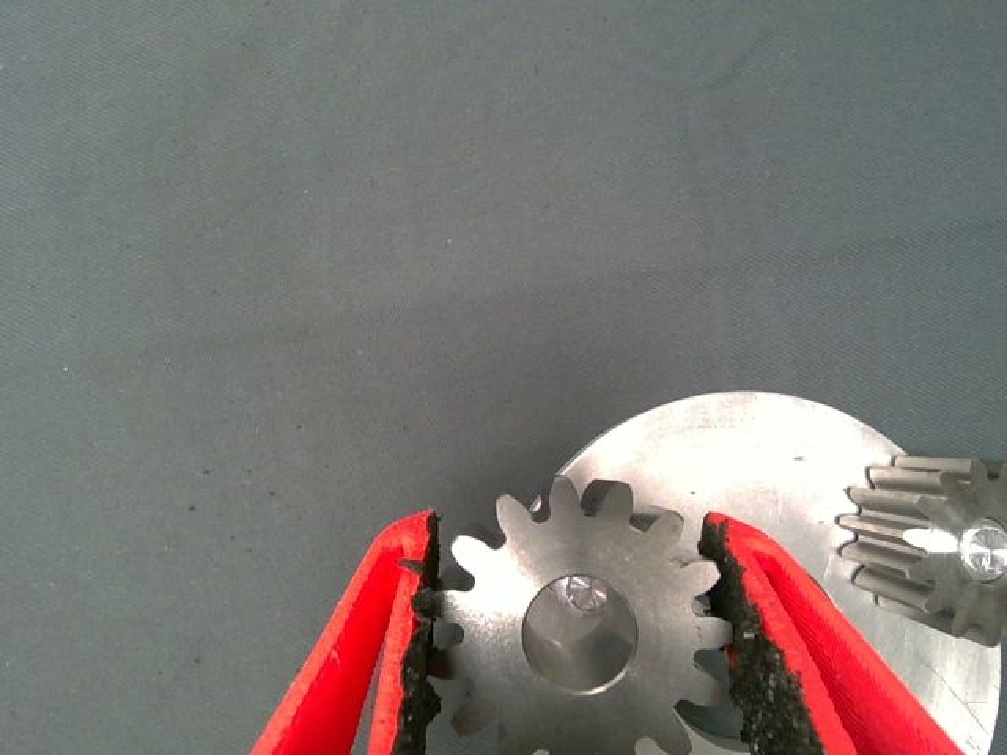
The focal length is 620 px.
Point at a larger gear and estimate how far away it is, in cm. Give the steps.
Position in the image: (606, 659)
Opposite edges: (441, 615), (707, 615)
Apparent size = 707 − 441 = 266 px
Actual size ≈ 3.5 cm
Distance from the camera = focal length × actual size ÷ apparent size = 620 × 3.5 ÷ 266 = 8.2 cm
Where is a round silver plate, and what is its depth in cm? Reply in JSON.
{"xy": [771, 460], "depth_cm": 17.2}
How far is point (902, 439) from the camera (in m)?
0.182
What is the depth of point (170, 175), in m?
0.171
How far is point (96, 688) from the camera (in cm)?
15.8
